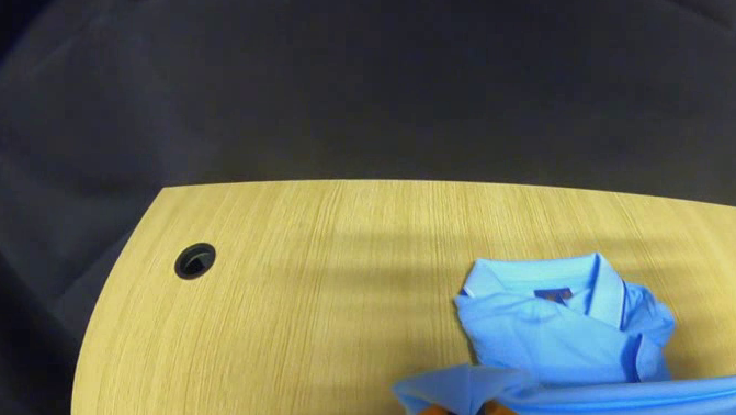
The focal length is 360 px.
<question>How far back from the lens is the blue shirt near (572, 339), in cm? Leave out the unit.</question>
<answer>24</answer>
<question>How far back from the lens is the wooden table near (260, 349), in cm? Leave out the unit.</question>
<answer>29</answer>
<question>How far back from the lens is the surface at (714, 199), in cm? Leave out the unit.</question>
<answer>36</answer>
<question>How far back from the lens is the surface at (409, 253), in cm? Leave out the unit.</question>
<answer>36</answer>
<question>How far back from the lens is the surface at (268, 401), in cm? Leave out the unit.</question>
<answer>25</answer>
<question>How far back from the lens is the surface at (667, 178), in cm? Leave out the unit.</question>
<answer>35</answer>
